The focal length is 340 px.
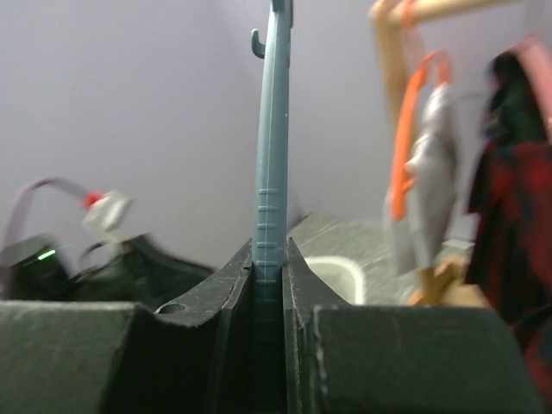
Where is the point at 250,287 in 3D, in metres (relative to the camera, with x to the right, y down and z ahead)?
(-0.010, 0.026, 0.107)

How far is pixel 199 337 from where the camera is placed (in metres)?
0.048

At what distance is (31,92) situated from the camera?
66.2 centimetres

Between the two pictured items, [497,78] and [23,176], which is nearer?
[497,78]

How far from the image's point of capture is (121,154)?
789 mm

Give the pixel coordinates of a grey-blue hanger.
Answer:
[269,172]

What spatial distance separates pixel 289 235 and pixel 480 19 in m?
0.762

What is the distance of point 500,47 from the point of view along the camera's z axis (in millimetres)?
559

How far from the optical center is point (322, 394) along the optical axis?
0.099ft

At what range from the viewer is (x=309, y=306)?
77 mm

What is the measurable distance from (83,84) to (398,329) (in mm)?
859

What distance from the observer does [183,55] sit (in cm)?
86.3

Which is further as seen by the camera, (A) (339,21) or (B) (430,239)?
(A) (339,21)

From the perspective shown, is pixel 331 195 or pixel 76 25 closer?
pixel 76 25

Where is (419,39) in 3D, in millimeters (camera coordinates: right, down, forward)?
(256, -311, 629)

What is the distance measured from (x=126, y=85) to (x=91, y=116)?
0.107m

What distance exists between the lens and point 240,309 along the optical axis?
0.087 m

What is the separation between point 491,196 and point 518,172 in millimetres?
116
